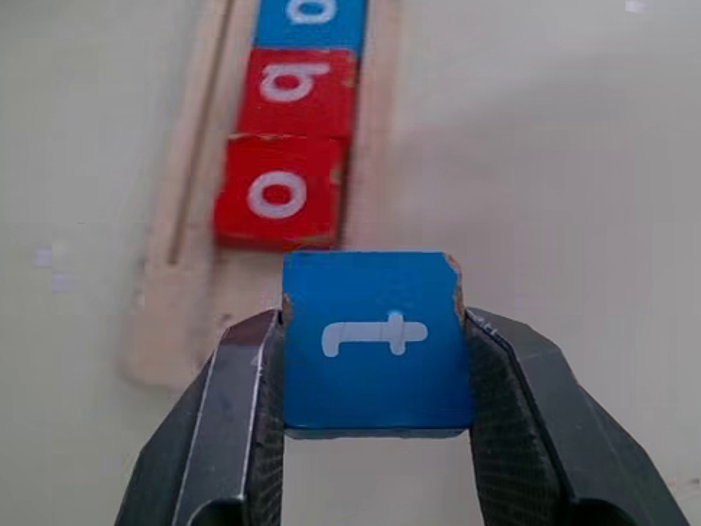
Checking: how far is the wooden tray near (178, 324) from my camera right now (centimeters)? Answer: 14.0 centimeters.
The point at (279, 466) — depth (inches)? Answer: 3.1 inches.
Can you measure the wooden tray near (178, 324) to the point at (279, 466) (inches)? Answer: 2.7 inches.
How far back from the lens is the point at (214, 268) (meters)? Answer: 0.145 meters.
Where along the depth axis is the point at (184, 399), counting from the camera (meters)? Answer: 0.069 meters.
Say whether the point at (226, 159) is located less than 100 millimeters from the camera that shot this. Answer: No.
